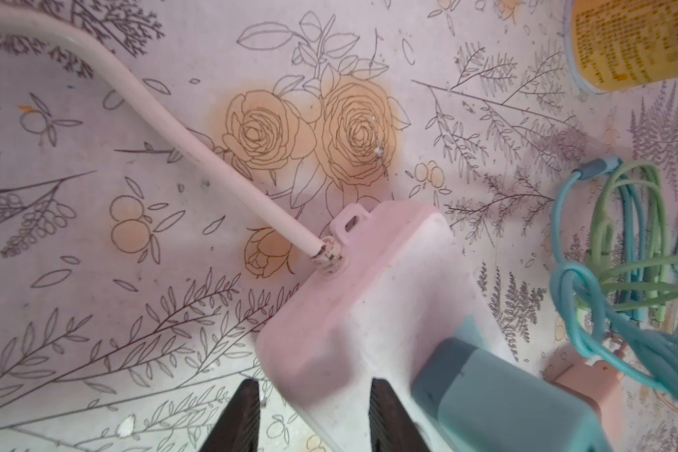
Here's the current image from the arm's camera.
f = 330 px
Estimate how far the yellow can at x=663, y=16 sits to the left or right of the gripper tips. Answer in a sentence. To be in line with the yellow can at x=663, y=16, the fingertips should slide 17.5 cm to the right.
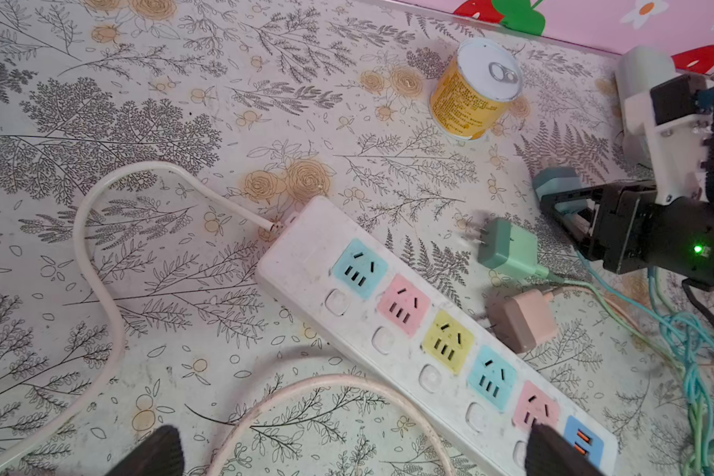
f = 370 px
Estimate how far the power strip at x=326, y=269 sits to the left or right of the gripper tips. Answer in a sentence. To be in line with the power strip at x=326, y=269, the fingertips should slide 2.0 cm to the left.
